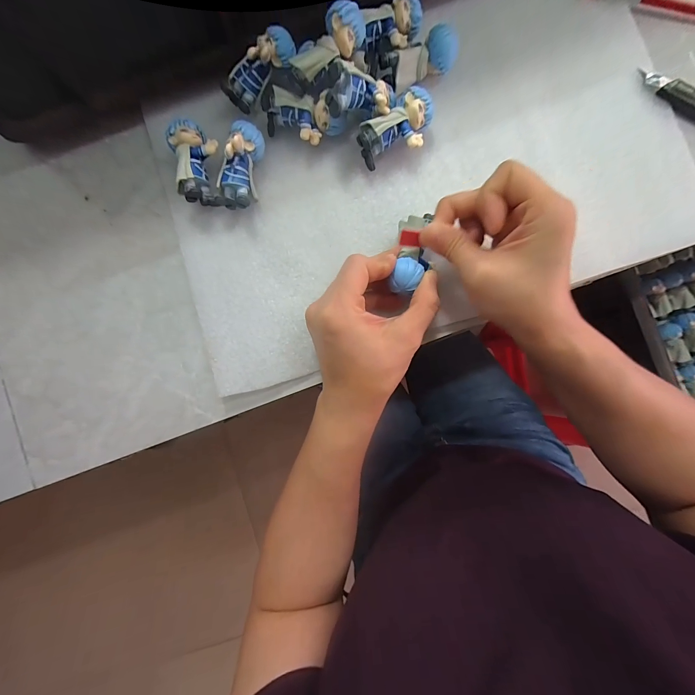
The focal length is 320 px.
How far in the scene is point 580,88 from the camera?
0.836ft

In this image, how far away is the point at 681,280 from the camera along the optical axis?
46.1 centimetres

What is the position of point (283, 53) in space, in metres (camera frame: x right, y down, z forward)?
(-0.048, -0.218, 0.238)

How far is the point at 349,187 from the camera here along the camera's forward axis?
25.9cm

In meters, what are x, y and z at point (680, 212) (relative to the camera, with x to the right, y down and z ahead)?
(0.261, -0.105, 0.250)

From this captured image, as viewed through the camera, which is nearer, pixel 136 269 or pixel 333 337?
pixel 333 337

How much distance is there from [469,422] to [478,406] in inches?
1.01

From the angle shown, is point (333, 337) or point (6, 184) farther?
point (6, 184)

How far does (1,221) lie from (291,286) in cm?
25.4

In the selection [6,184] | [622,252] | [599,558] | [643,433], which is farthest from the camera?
[6,184]

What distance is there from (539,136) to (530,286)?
158mm

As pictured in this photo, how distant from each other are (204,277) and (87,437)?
158 mm

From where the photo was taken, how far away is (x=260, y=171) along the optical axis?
263mm

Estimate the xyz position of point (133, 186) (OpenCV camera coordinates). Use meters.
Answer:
(-0.179, -0.135, 0.267)

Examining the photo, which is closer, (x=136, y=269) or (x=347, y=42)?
(x=347, y=42)

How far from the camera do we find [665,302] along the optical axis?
0.459 metres

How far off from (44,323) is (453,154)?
1.190ft

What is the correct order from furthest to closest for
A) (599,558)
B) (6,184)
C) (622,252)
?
(6,184)
(622,252)
(599,558)

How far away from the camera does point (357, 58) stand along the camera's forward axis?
23.4 cm

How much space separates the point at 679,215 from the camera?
25.0cm

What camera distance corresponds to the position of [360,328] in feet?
0.636

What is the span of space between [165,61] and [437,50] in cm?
22.5

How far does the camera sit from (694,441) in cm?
21.9
